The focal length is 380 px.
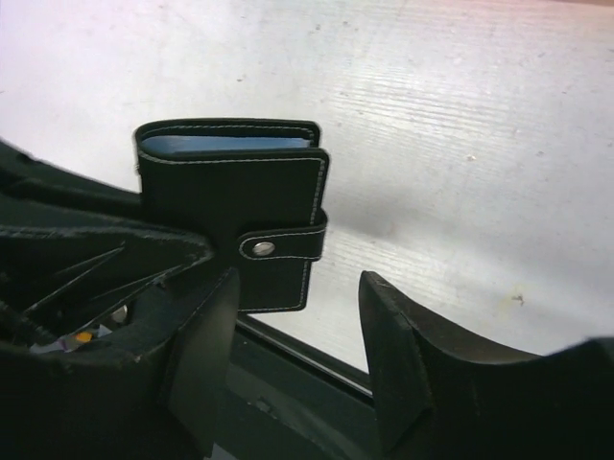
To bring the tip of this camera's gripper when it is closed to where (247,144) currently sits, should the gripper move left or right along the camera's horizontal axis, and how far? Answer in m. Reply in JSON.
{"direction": "left", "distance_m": 0.020}

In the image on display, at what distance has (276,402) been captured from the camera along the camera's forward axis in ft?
1.195

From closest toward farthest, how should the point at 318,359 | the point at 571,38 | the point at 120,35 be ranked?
the point at 571,38 < the point at 318,359 < the point at 120,35

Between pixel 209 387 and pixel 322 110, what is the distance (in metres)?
0.261

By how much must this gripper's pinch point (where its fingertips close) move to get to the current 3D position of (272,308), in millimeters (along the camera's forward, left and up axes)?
(57, 15, -25)

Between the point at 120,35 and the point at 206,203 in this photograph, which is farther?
the point at 120,35

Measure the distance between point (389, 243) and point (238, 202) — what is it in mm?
175

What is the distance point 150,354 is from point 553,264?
27.3 centimetres

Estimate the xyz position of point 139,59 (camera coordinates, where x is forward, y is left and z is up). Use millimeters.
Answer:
(397, 175, 179)

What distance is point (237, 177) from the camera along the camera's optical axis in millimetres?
148

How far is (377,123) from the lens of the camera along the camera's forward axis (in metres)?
0.296

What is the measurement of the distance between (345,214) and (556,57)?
179 mm

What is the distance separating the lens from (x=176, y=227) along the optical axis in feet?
0.541

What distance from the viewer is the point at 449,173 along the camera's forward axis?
0.278m

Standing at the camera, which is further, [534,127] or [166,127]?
[534,127]

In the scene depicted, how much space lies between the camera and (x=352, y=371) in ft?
1.081

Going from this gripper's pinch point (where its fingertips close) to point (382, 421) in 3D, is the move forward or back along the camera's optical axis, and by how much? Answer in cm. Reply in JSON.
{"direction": "back", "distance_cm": 4.8}

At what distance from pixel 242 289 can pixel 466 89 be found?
210 mm

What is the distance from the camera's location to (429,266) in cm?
29.0

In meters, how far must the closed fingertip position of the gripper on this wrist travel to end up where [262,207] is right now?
0.034

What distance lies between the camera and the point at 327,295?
1.083ft

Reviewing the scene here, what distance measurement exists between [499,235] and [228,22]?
29.6cm

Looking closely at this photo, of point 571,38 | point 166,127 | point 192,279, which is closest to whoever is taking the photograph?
point 166,127

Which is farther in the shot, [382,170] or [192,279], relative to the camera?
[382,170]

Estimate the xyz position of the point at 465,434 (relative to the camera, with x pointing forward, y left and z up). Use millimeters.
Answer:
(57, -25, -32)

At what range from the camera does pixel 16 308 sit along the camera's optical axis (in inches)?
5.90

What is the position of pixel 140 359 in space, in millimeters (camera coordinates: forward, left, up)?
(58, 26, -20)
